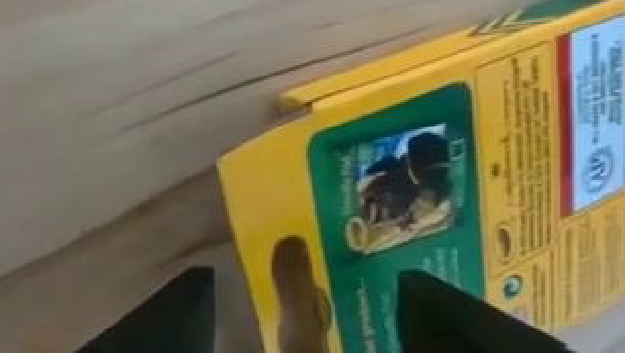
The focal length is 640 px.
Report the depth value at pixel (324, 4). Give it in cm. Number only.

10.7

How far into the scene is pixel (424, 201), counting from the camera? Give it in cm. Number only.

11.2

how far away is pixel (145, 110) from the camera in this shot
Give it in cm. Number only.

9.5

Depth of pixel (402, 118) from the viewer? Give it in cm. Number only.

10.5

